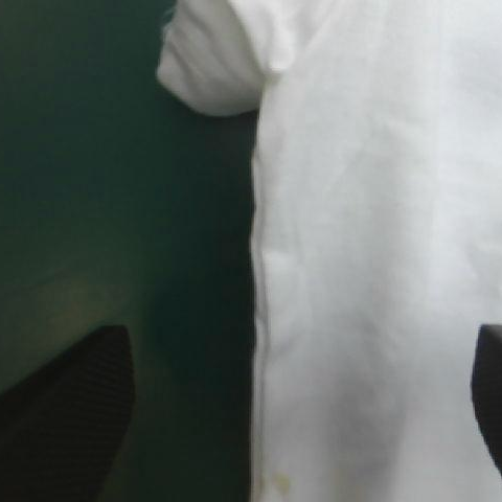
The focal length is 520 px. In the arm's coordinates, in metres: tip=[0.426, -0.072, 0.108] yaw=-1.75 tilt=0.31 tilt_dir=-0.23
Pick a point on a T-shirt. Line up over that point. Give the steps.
T-shirt: at (446, 172)
Spot straight below the gripper: (307, 351)
Offset right in the image ≈ 0.038 m
Offset up in the image ≈ 0.043 m
Image right, in the arm's axes = (cos(yaw), sin(yaw)) = (cos(-1.75), sin(-1.75)) = (-0.178, -0.984)
Image up, in the arm's axes = (-sin(yaw), cos(yaw)) = (0.984, -0.178)
Move = offset right * image right + offset up * image up = 0.038 * (-0.178, -0.984) + 0.043 * (0.984, -0.178) = (0.036, -0.045) m
Target = tip + move = (0.426, -0.072) + (0.036, -0.045) = (0.462, -0.117) m
Length of the move = sqrt(0.036^2 + (-0.045)^2) = 0.058 m
Lined up already (within 0.02 m)? 0.058 >= 0.02, so no
